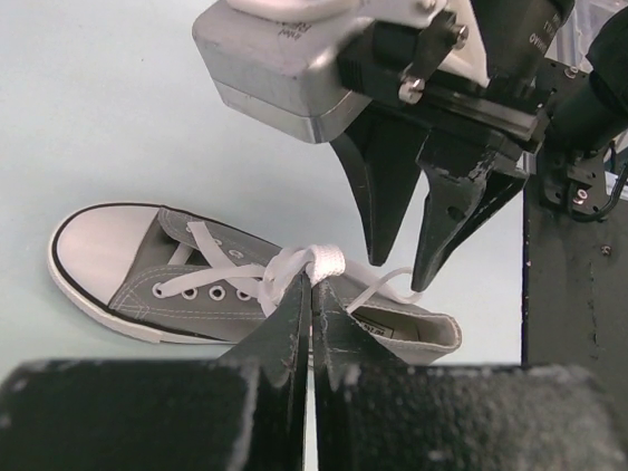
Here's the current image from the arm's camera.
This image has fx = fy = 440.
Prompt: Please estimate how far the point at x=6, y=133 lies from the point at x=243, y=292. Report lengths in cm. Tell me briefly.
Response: About 22.8 centimetres.

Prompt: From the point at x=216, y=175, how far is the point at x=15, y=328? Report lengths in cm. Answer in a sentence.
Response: It comes to 17.1 centimetres.

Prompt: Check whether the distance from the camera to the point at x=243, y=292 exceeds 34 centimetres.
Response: no

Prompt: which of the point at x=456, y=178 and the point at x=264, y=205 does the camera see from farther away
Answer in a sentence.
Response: The point at x=264, y=205 is further.

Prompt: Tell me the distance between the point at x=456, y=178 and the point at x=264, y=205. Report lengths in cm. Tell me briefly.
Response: Just about 22.3 centimetres.

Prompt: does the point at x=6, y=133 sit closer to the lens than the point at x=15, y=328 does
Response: no

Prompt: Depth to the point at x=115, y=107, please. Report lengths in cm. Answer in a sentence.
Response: That's 35.3 centimetres.

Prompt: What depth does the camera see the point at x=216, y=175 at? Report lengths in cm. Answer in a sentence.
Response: Its depth is about 34.7 centimetres.

